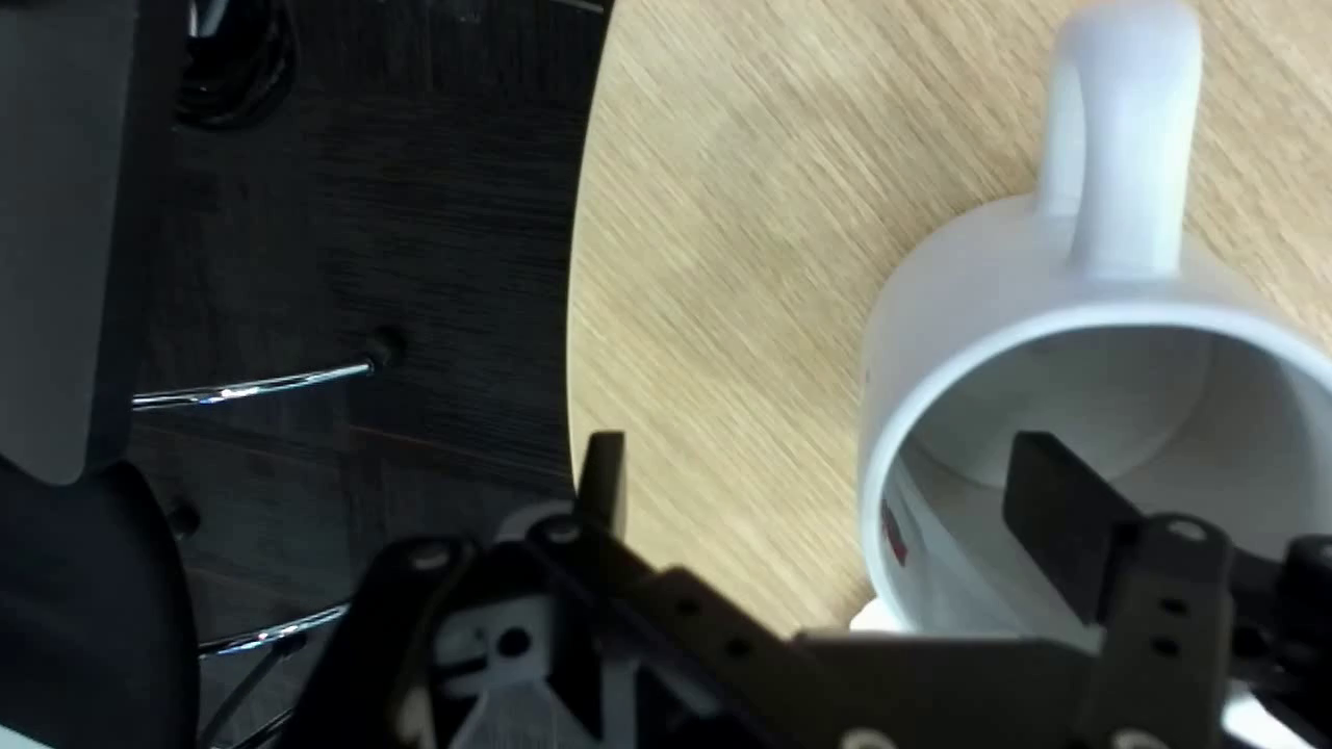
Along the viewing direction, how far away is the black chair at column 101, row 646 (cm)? 95.8
